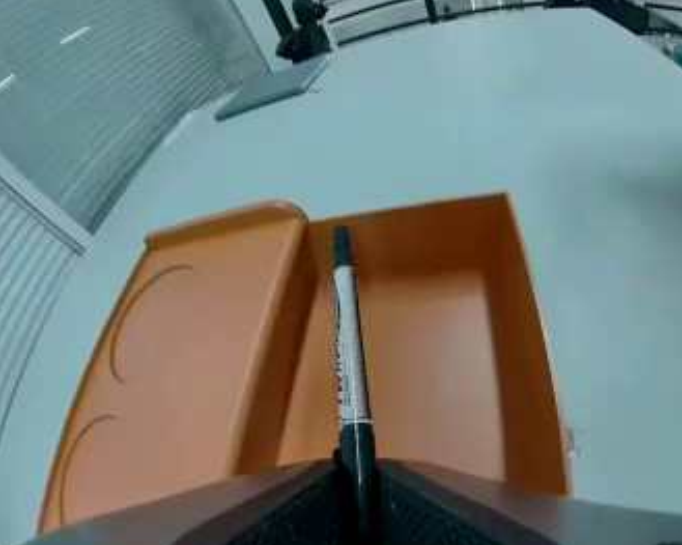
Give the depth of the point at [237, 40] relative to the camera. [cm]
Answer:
107.3 cm
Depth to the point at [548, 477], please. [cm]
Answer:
8.7 cm
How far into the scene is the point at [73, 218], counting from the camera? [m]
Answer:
0.539 m
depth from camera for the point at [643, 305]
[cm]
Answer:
13.7 cm
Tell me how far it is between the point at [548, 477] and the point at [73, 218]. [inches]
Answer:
31.3 in
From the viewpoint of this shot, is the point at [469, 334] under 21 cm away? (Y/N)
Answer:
Y
